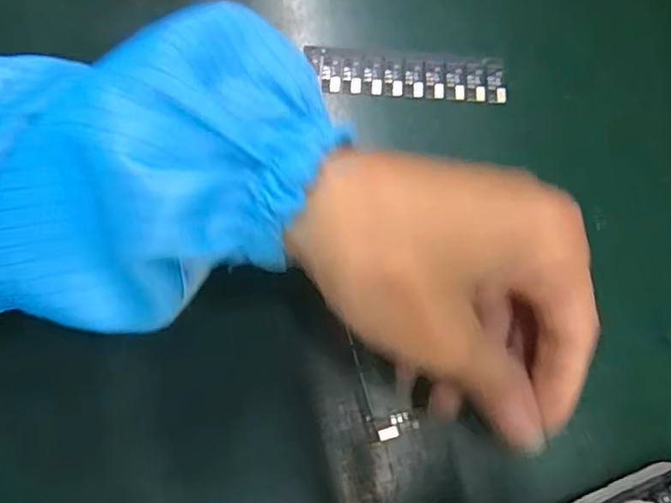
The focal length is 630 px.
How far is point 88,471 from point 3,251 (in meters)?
0.11

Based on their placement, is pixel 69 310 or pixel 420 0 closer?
pixel 69 310

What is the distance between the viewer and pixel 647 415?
0.904 ft

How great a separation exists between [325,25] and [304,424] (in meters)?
0.19

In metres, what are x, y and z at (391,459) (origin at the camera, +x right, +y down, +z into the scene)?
(0.023, 0.085, 0.256)

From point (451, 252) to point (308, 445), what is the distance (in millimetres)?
126

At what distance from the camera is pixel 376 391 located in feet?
0.86

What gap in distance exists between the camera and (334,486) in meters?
0.26

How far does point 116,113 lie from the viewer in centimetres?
16.1

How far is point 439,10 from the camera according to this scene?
30.9 cm

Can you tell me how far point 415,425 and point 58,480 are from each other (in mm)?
143

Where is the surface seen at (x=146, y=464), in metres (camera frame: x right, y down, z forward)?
(-0.076, 0.086, 0.254)

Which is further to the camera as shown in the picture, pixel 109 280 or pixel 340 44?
pixel 340 44

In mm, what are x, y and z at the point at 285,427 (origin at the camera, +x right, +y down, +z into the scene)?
(-21, 73, 262)

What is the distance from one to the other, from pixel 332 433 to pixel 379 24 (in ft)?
0.64

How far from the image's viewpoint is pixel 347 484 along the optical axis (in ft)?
0.84

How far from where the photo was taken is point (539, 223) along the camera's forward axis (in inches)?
6.95

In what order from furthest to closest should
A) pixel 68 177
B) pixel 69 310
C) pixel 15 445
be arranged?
pixel 15 445 → pixel 69 310 → pixel 68 177

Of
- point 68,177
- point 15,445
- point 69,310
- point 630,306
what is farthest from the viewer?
point 630,306

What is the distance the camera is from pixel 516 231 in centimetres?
17.5

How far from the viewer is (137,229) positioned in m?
0.16

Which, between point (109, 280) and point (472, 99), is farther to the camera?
point (472, 99)

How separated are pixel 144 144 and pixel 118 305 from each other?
0.174ft
